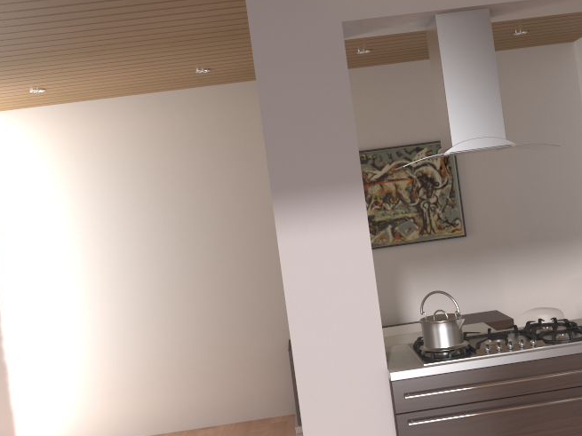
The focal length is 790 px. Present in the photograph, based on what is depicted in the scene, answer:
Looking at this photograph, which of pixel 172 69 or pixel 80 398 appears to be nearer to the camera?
pixel 172 69

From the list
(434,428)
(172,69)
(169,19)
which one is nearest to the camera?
(434,428)

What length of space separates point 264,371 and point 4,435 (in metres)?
2.08

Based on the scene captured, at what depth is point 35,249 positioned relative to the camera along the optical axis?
636 cm

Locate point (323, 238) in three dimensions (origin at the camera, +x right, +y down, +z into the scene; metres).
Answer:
(0.14, 0.09, 3.41)

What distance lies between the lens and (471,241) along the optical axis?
6.35m

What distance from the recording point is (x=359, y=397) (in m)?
3.42

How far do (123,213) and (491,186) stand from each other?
2968 mm

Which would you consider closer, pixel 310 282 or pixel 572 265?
pixel 310 282

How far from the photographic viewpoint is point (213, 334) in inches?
251

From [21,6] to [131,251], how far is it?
304 centimetres

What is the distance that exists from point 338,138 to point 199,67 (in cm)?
238

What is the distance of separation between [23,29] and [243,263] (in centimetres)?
288

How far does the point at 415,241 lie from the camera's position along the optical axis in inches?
249

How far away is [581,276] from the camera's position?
20.8ft

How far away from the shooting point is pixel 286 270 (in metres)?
3.42

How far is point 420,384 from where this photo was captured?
132 inches

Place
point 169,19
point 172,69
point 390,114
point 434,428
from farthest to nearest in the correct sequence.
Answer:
point 390,114, point 172,69, point 169,19, point 434,428

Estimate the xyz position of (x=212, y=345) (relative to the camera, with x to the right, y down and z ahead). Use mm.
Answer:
(-620, 1021, 6373)

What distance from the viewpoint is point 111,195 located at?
635 centimetres

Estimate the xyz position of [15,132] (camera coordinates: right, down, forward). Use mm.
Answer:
(-2159, -673, 6351)

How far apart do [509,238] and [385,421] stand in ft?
10.9

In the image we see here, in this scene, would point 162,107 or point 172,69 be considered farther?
point 162,107
